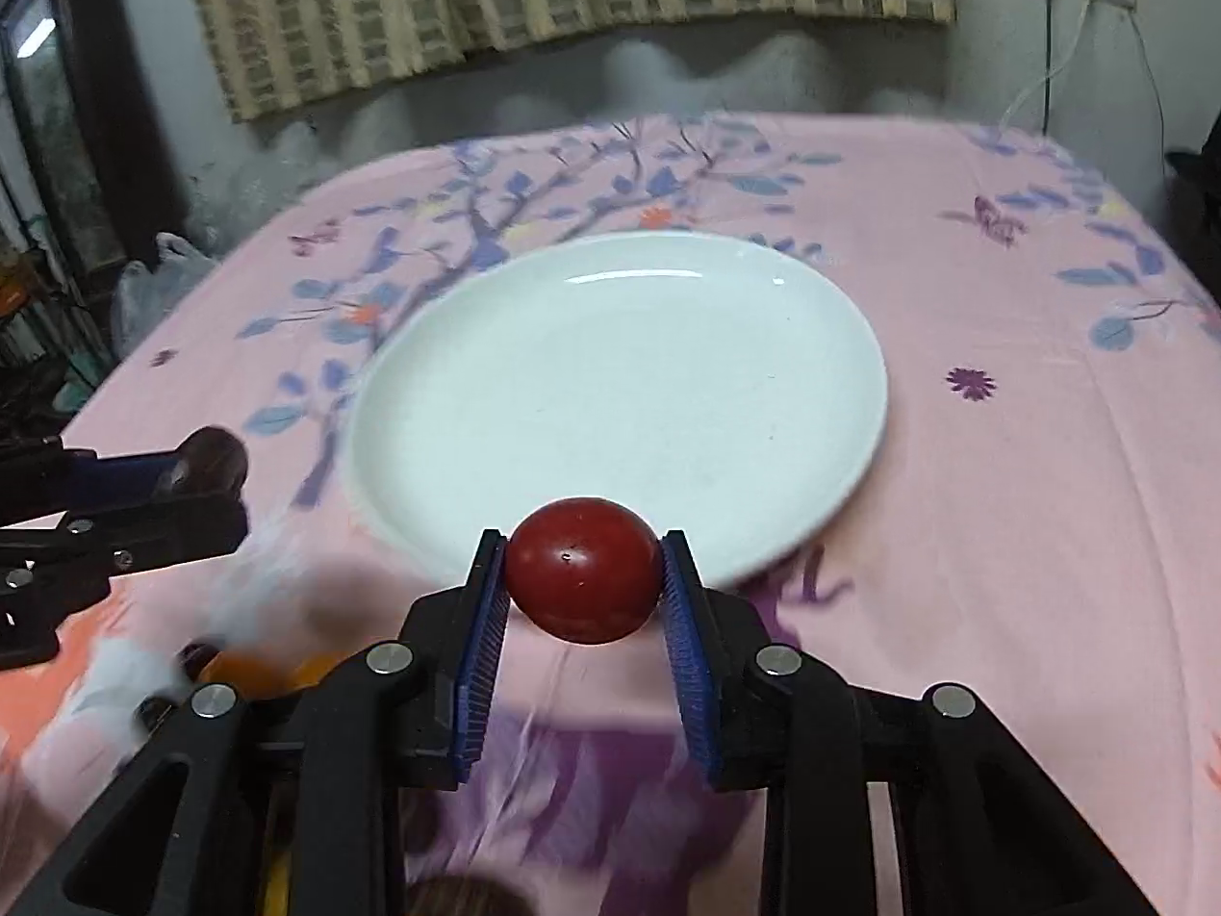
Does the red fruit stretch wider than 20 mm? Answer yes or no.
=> yes
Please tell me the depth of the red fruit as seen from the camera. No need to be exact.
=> about 106 mm
